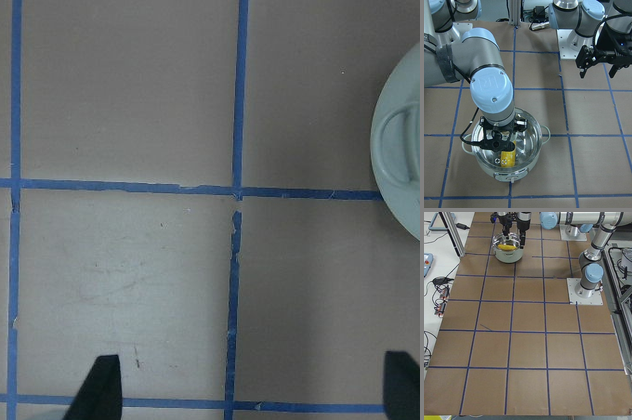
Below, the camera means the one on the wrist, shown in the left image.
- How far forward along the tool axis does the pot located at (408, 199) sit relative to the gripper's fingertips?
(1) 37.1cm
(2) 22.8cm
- (2)
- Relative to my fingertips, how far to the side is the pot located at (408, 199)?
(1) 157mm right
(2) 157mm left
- (1)
